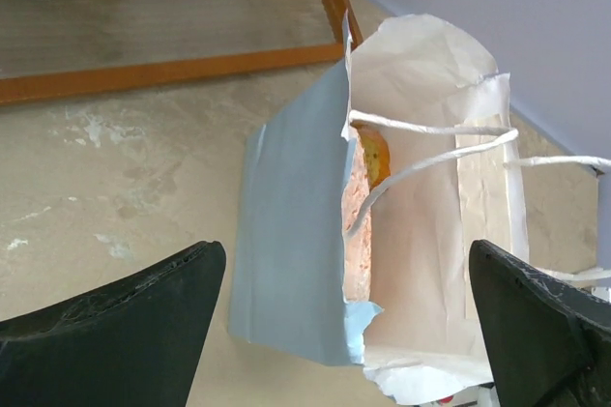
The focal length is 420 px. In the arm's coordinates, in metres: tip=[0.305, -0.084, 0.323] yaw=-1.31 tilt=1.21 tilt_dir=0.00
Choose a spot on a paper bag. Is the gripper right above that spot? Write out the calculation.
Paper bag: at (418, 77)
Spot straight below the gripper: (167, 279)
Error right in the image ≈ 0.134 m
Error up in the image ≈ 0.160 m
Image right, in the arm's axes = (cos(yaw), sin(yaw)) = (cos(-1.31), sin(-1.31)) = (0.258, -0.966)
Image up, in the arm's axes = (-sin(yaw), cos(yaw)) = (0.966, 0.258)
Move = error right · image right + error up · image up = 0.134 · (0.258, -0.966) + 0.160 · (0.966, 0.258) = (0.189, -0.088) m
New position = tip + move = (0.305, -0.084) + (0.189, -0.088) = (0.494, -0.172) m
Length of the move = √(0.189² + (-0.088)²) = 0.208 m
Lined up (within 0.02 m)? 0.208 ≥ 0.02, so no
